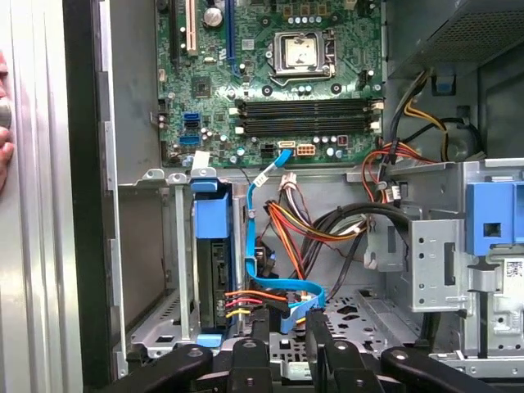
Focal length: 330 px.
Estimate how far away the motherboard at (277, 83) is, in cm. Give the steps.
Physical span ≈ 24.7 cm
Endpoints: (158, 83), (381, 83)
Apparent span = 381 - 158 = 223 px
Depth = focal length · physical span / apparent span = 330 · 24.7 / 223 = 36.6 cm
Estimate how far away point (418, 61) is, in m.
0.317
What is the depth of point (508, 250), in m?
0.212
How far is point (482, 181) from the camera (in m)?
0.209
